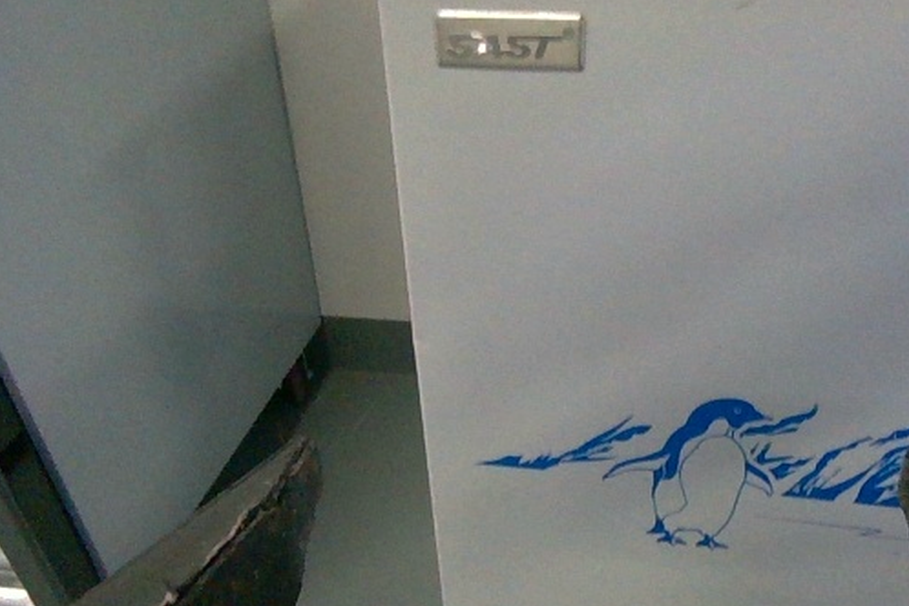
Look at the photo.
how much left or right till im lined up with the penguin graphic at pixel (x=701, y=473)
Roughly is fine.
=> right by 91 millimeters
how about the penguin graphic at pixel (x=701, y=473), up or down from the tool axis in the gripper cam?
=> down
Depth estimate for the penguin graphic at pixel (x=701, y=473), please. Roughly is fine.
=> 459 millimeters
